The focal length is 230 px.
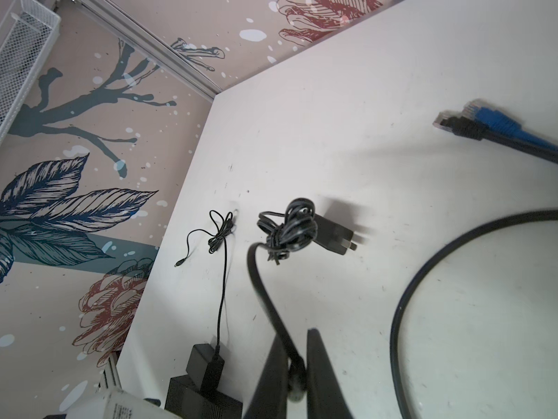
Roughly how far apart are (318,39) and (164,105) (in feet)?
1.516

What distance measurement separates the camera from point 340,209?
26.3 centimetres

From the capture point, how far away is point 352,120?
11.39 inches

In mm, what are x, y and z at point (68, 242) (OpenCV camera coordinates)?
(-482, 70, 584)

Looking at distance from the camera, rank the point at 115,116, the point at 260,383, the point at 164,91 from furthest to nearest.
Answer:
1. the point at 164,91
2. the point at 115,116
3. the point at 260,383

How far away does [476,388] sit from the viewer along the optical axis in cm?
14.5

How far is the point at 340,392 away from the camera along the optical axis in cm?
6.4

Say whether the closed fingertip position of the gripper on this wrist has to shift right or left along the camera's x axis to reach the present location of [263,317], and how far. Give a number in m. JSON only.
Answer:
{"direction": "left", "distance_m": 0.025}

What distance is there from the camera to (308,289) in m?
0.265

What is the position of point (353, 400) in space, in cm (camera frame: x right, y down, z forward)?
(6.4, 15.2, 19.8)

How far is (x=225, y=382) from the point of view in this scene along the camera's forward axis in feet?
1.041

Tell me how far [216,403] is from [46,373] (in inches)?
22.18

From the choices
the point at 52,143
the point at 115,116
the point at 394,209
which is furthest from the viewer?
the point at 115,116

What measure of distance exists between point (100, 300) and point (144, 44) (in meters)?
0.611

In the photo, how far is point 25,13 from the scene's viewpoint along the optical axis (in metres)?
0.466

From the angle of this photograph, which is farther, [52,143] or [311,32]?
[52,143]

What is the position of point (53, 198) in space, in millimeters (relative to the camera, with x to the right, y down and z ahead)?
(-494, -24, 562)

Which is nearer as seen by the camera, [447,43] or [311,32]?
[447,43]

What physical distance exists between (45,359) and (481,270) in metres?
0.841

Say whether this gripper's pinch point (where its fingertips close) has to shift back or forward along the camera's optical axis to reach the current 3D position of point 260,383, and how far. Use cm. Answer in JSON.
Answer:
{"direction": "back", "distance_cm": 2.6}

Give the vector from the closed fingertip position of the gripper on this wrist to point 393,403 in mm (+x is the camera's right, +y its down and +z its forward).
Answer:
(82, 91, 81)

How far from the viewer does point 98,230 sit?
617 millimetres

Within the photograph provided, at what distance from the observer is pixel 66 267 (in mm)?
587

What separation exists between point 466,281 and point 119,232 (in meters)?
0.729

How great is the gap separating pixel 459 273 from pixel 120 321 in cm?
78.0

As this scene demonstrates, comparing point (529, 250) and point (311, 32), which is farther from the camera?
point (311, 32)

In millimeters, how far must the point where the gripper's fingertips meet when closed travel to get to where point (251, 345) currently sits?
238
